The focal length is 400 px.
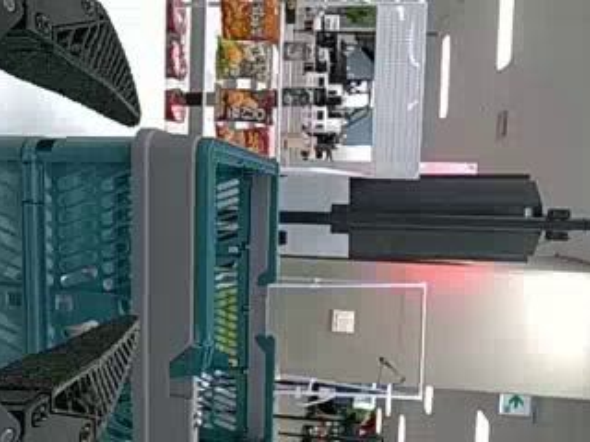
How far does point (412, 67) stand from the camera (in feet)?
5.14

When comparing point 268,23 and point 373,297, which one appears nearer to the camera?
point 268,23

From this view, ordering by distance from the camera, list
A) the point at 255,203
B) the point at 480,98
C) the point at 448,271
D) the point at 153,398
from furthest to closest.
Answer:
the point at 480,98 → the point at 448,271 → the point at 255,203 → the point at 153,398

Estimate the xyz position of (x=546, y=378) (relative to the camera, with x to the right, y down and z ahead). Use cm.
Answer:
(138.0, 86.5, 217.0)

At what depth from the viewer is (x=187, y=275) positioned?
291 mm

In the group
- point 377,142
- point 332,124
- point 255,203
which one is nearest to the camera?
point 255,203

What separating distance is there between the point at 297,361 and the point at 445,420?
3214mm

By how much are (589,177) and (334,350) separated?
6.728 ft

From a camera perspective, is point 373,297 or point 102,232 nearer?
point 102,232

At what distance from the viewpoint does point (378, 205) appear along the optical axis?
151.7cm

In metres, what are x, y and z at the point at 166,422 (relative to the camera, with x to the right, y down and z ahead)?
(-0.097, 0.153, 0.300)

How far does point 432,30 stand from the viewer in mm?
5086

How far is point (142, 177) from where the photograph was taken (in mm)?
285

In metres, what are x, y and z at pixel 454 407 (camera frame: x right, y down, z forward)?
(1.765, 2.071, 4.392)

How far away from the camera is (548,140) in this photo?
3.15 metres

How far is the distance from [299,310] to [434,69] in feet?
13.57

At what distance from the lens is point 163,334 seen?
0.30 m

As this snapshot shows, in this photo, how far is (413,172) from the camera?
5.294ft

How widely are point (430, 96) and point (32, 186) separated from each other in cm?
548.4

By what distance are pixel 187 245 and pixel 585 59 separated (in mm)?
3484

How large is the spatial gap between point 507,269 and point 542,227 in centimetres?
86.8

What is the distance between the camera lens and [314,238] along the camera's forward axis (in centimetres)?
230.3

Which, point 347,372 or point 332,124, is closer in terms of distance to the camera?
point 347,372
